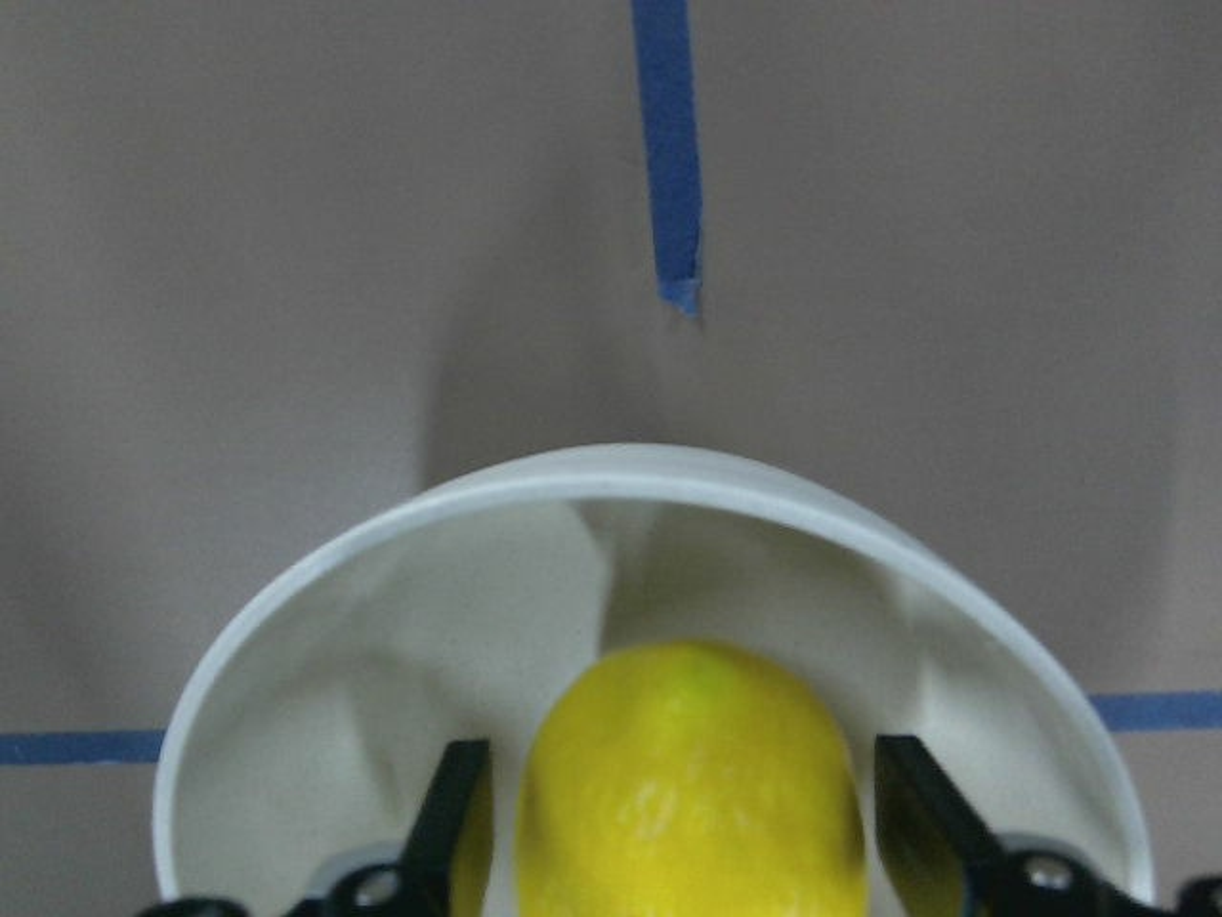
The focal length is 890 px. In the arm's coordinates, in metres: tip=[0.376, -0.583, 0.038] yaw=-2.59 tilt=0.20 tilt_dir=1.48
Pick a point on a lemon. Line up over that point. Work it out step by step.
Lemon: pixel (690, 778)
Spot straight below the gripper: (680, 778)
Gap right in the image: about 0.002 m
Gap up in the image: about 0.006 m
Image right, in the arm's axes = (cos(yaw), sin(yaw)) = (cos(-2.59), sin(-2.59)) = (-0.852, -0.524)
Image up, in the arm's axes = (-sin(yaw), cos(yaw)) = (0.524, -0.852)
Move = gap right * image right + gap up * image up = 0.002 * (-0.852, -0.524) + 0.006 * (0.524, -0.852) = (0.001, -0.006) m
Target = tip + move = (0.376, -0.583) + (0.001, -0.006) = (0.377, -0.589) m
Distance to move = sqrt(0.001^2 + (-0.006)^2) = 0.006 m
Lined up to begin with (within 0.02 m)? 0.006 < 0.02, so yes
